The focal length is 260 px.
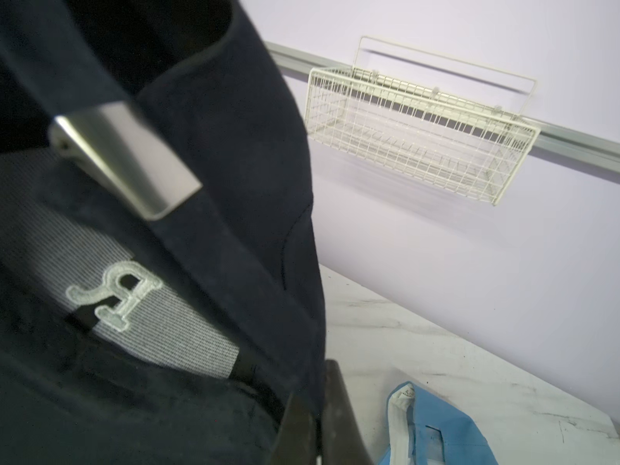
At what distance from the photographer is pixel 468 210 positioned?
0.462 m

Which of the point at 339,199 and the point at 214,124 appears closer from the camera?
the point at 214,124

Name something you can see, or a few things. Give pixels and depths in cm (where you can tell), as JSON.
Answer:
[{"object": "silver metal buckle", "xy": [125, 160]}, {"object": "blue cap", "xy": [439, 439], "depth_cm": 37.5}]

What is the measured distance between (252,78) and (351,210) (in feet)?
1.681

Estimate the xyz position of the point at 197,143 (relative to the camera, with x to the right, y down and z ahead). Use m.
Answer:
(-0.027, -0.020, 0.063)

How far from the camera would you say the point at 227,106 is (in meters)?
0.067

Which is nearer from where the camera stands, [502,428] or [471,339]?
[502,428]

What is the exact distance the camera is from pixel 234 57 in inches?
2.58

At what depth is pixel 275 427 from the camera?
11.0cm

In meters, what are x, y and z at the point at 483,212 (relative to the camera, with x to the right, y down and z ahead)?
(0.307, -0.033, 0.452)

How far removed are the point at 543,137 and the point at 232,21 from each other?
1.533 feet

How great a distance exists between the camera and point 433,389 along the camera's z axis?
0.449 meters

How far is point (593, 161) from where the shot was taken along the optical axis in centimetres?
34.3

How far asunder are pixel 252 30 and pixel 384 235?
1.720ft

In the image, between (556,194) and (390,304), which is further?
(390,304)

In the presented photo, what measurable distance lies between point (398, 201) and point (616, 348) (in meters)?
0.436

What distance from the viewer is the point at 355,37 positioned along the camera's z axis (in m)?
0.427

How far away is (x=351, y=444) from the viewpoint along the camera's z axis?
0.198 feet
